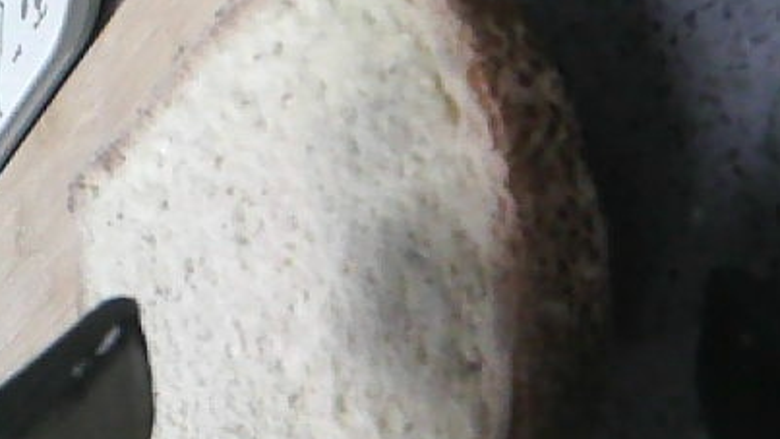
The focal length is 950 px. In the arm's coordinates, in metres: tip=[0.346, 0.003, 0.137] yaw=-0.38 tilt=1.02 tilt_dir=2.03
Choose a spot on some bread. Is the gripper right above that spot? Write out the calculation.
Bread: pixel (343, 273)
Where the gripper would land: (477, 355)
Offset right in the image ~ -0.027 m
Offset up in the image ~ 0.012 m
Image right, in the arm's axes = (cos(yaw), sin(yaw)) = (cos(-0.38), sin(-0.38)) = (0.929, -0.371)
Image up, in the arm's axes = (-sin(yaw), cos(yaw)) = (0.371, 0.929)
Move = offset right * image right + offset up * image up = -0.027 * (0.929, -0.371) + 0.012 * (0.371, 0.929) = (-0.021, 0.021) m
Target = tip + move = (0.346, 0.003) + (-0.021, 0.021) = (0.325, 0.024) m
Length of the move = sqrt((-0.021)**2 + 0.021**2) = 0.030 m
Lined up (within 0.02 m)? 0.030 >= 0.02, so no
